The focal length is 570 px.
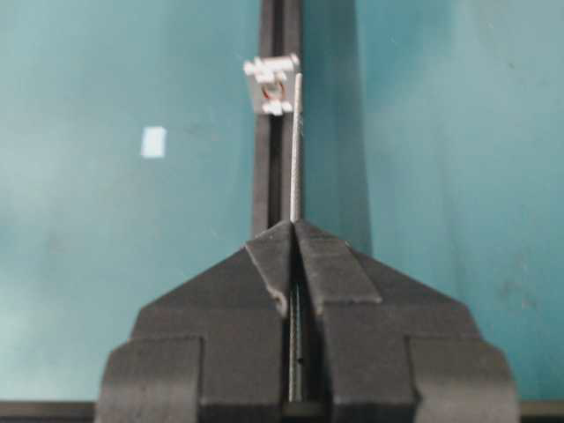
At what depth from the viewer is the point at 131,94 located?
1.021 ft

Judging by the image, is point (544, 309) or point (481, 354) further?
point (544, 309)

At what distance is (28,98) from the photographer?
321 millimetres

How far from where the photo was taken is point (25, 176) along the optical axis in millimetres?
296

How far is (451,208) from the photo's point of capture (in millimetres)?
254

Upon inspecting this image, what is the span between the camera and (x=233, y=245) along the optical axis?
261 millimetres

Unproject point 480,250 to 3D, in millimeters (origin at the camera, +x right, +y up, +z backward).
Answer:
(86, -13, -243)

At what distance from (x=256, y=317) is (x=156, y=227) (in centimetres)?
19.8

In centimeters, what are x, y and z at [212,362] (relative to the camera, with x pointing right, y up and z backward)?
(-0.8, -1.8, -7.3)

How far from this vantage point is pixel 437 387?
7.1 cm

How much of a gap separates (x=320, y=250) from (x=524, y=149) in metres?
0.18

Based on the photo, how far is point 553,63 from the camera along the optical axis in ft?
0.92

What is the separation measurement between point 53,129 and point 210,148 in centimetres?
9.0

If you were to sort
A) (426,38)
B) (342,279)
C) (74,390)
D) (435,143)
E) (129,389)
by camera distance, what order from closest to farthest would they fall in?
1. (129,389)
2. (342,279)
3. (74,390)
4. (435,143)
5. (426,38)

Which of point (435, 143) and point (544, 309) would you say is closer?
point (544, 309)

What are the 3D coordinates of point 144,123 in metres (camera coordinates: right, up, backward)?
(-0.070, 0.051, -0.301)

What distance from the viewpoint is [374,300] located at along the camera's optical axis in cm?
8.7

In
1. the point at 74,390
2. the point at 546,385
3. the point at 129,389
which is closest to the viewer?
the point at 129,389

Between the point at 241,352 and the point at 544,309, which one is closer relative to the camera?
the point at 241,352

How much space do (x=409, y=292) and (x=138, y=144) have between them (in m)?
0.23

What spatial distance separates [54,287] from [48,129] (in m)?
0.09

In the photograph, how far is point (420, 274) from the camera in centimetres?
24.2
